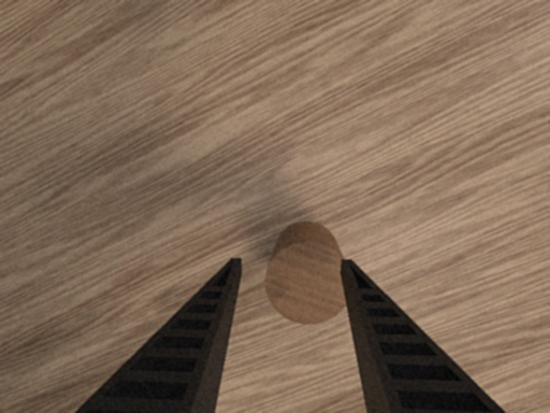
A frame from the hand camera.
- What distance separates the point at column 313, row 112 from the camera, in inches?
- About 7.3 in
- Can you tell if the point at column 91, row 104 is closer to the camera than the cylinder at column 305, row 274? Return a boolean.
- False
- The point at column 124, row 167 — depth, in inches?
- About 8.0 in
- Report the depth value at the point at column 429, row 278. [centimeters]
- About 19.5 cm
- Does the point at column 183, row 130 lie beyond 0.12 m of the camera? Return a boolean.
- True
